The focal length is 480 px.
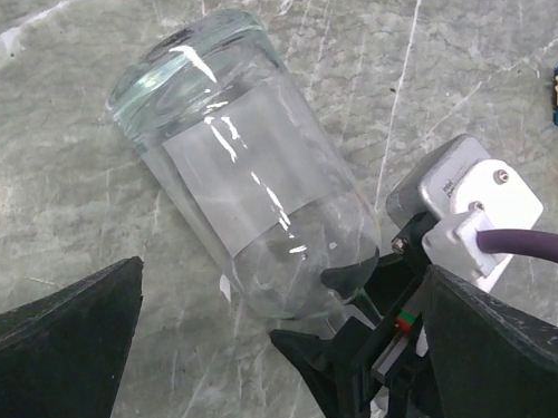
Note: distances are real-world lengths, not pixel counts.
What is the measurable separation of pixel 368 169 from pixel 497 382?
0.281 m

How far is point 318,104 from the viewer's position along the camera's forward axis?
35.2cm

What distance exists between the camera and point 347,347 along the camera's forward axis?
0.644ft

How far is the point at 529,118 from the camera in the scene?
1.481 feet

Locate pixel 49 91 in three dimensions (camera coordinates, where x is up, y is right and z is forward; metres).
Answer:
(0.066, -0.129, 0.278)

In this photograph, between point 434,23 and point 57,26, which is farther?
point 434,23

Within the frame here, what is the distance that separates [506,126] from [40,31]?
0.380 metres

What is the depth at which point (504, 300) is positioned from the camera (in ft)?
1.348

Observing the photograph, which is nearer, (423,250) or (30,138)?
(423,250)

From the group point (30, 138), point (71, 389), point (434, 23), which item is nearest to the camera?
point (71, 389)

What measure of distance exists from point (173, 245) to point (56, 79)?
0.116 m

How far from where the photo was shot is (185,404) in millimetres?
289

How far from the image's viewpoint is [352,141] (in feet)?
1.184

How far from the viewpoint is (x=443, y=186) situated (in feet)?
0.562

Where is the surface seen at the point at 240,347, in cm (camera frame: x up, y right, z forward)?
(-8.8, -2.4, 30.7)

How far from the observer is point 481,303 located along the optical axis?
4.18 inches

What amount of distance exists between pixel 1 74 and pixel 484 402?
283 mm

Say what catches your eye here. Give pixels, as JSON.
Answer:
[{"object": "wine bottle", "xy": [247, 195]}]
